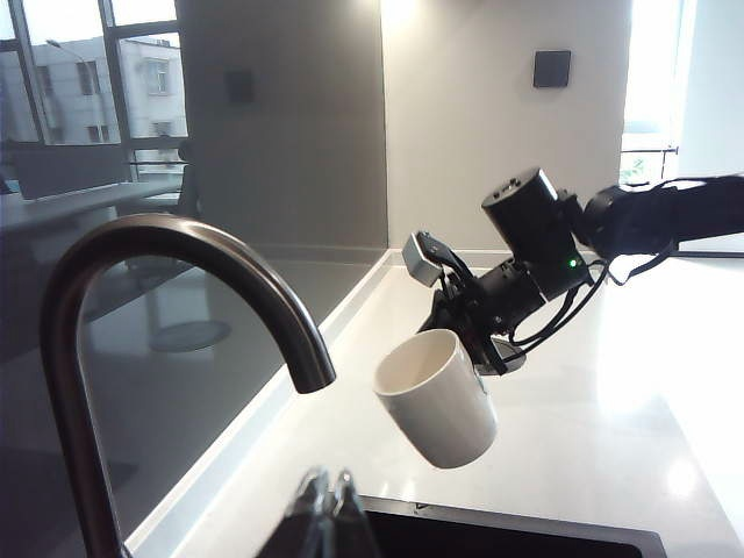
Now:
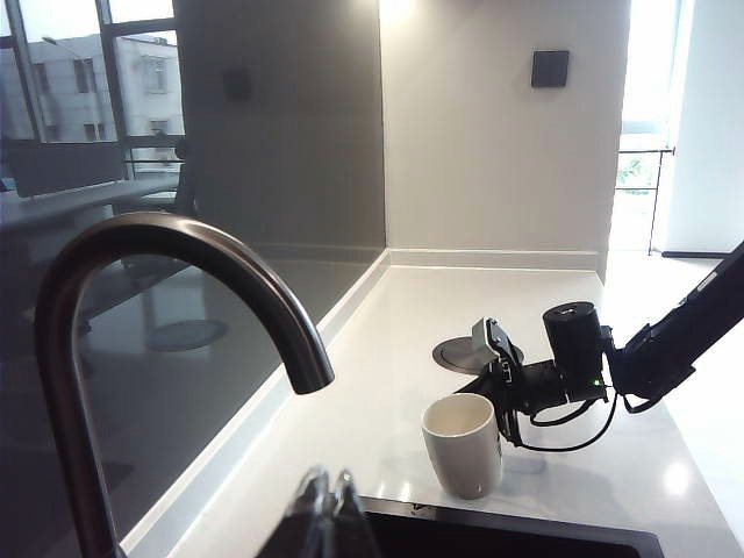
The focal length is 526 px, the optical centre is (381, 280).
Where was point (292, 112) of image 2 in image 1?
[294, 113]
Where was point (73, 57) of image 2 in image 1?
[77, 59]
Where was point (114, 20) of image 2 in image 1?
[117, 22]
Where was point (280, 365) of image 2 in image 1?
[283, 366]
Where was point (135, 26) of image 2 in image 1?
[138, 28]
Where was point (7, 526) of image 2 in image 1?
[12, 525]
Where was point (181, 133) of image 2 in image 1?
[185, 134]
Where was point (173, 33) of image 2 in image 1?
[176, 35]
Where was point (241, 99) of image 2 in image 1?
[243, 100]
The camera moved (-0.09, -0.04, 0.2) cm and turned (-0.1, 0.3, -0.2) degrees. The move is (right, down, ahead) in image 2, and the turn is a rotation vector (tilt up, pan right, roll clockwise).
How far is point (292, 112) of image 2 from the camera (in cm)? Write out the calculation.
Match in image 1: (294, 113)
Lens distortion: small
Corrected for the turn = (294, 113) rotated by (0.1, -0.3, 0.2) degrees = (292, 112)
Parallax in x = 292 - 292 = 0 px, too small to triangulate
Depth ~ 94.0 cm
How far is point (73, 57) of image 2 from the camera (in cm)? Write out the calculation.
Match in image 1: (77, 59)
Lens distortion: small
Corrected for the turn = (77, 59) rotated by (0.1, -0.3, 0.2) degrees = (74, 56)
Parallax in x = 74 - 73 = 1 px, too small to triangulate
Depth ~ 47.8 cm
